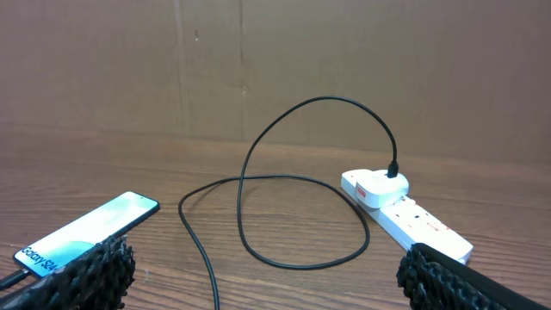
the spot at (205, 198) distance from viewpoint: 44.5 cm
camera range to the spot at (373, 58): 54.3 cm
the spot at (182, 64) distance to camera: 61.1 cm
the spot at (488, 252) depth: 34.3 cm
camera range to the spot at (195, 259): 33.0 cm
